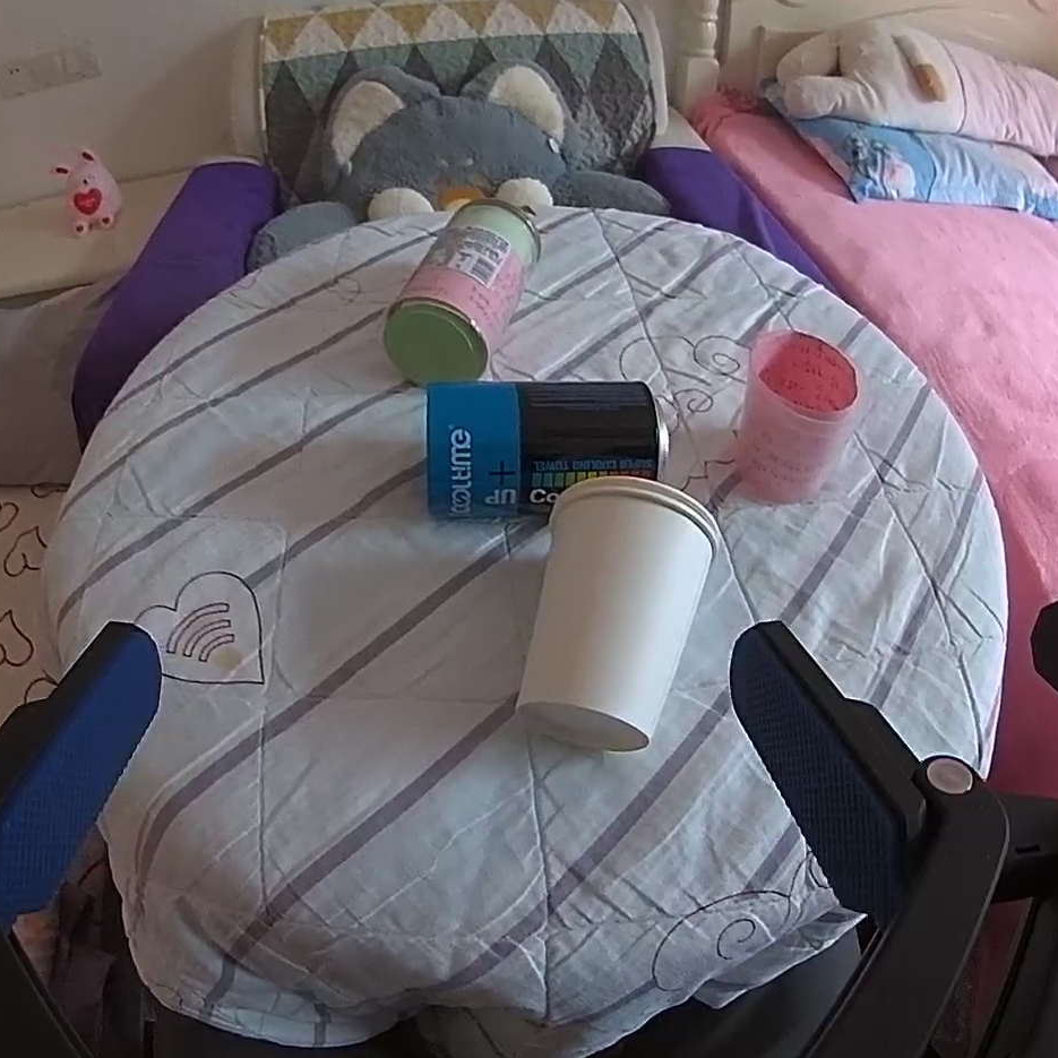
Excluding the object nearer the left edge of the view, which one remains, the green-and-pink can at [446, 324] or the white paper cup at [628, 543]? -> the white paper cup
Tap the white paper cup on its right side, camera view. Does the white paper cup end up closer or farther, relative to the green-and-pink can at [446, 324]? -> closer
